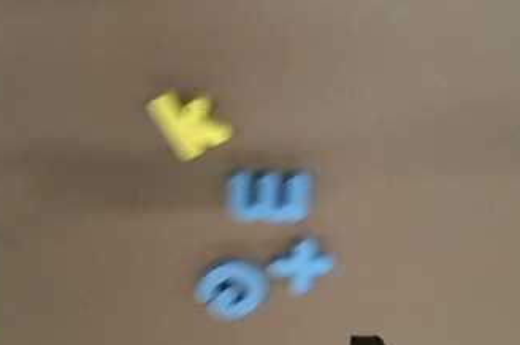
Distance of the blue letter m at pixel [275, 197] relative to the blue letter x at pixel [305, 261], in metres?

0.039

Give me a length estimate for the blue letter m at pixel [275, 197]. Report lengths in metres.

0.039

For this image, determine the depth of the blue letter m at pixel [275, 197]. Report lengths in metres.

0.289

